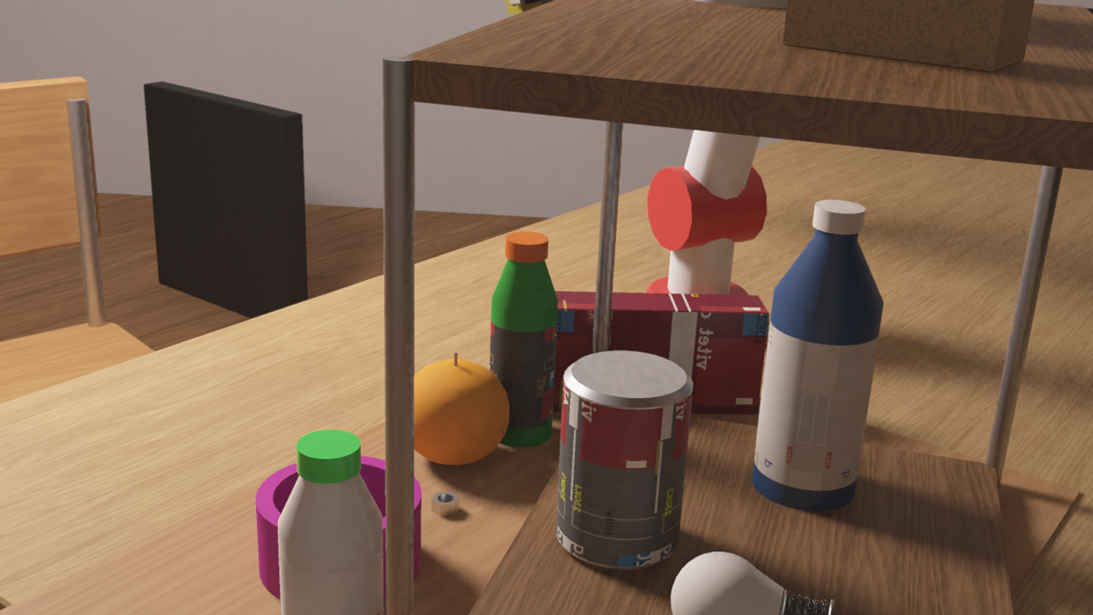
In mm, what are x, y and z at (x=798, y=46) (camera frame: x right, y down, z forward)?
(109, -113, 523)

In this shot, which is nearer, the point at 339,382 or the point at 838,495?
the point at 838,495

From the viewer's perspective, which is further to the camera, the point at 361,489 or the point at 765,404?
the point at 765,404

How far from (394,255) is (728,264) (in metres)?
0.637

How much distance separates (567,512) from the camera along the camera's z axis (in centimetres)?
69.9

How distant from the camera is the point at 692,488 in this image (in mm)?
791

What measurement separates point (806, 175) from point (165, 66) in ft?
9.779

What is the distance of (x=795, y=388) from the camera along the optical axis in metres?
0.747

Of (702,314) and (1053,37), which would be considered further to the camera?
(702,314)

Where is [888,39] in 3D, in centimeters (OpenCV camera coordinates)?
(14.2, -11.1, 49.9)

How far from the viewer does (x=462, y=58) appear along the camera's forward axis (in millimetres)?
460

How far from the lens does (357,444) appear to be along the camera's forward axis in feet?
1.871

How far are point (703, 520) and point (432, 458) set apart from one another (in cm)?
19.0

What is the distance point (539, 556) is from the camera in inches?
27.89

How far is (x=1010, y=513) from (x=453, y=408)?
379 millimetres

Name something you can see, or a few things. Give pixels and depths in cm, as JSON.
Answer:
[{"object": "nut", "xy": [445, 503], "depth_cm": 77.4}]

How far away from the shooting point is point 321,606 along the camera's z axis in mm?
573

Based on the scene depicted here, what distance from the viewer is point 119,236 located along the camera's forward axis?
379.8 centimetres
